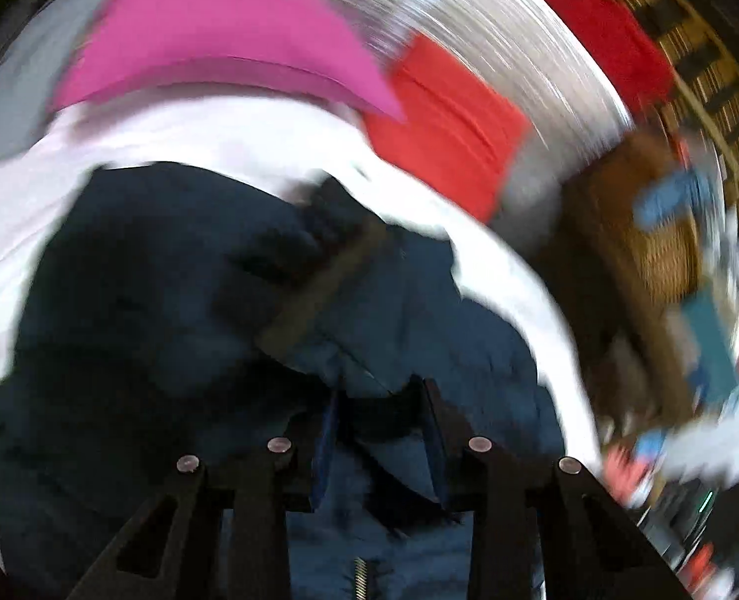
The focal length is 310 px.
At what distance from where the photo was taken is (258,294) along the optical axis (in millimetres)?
180

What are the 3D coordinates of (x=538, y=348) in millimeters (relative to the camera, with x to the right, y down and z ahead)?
(308, 87, 487)

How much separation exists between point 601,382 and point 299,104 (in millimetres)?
994

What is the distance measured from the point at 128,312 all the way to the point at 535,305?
2.234 feet

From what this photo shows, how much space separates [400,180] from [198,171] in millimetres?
351

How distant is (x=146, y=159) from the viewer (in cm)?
22.9

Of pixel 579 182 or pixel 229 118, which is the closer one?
pixel 229 118

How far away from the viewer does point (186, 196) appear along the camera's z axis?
19.2 cm

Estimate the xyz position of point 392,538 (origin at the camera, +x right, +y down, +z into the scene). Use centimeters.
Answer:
(1.3, 15.2, 15.0)

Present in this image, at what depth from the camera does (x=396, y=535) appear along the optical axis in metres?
0.151

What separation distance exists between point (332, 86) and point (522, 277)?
0.571m

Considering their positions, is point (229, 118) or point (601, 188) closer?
point (229, 118)

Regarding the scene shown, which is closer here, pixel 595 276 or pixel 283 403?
pixel 283 403

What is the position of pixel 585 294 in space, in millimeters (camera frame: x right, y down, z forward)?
(745, -25, 860)

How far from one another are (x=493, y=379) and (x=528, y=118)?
76.3cm

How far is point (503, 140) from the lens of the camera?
636 millimetres

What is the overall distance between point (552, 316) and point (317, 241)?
25.58 inches

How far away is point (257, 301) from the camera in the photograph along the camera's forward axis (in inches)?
6.86

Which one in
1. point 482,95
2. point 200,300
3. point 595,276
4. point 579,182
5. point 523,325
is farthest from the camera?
point 595,276

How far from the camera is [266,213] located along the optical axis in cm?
23.4

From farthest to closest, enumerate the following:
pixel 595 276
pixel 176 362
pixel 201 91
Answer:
pixel 595 276, pixel 201 91, pixel 176 362

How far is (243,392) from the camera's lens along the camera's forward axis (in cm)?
13.5

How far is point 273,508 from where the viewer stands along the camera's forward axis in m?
0.052
